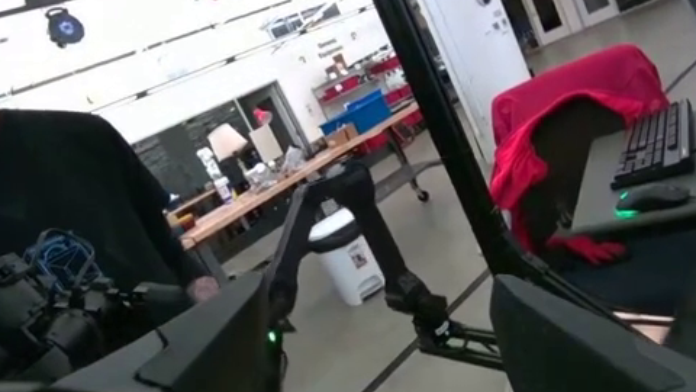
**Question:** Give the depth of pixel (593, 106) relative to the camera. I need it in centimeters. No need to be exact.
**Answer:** about 148 centimeters

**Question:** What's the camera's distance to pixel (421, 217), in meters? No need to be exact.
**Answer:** about 4.35 meters

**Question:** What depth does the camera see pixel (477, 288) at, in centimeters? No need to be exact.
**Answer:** about 276 centimeters

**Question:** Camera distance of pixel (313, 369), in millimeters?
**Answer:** about 2813 millimeters

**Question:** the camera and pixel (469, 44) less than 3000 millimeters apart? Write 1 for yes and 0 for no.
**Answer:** 0

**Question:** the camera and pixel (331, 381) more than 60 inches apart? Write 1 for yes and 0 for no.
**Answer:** 1

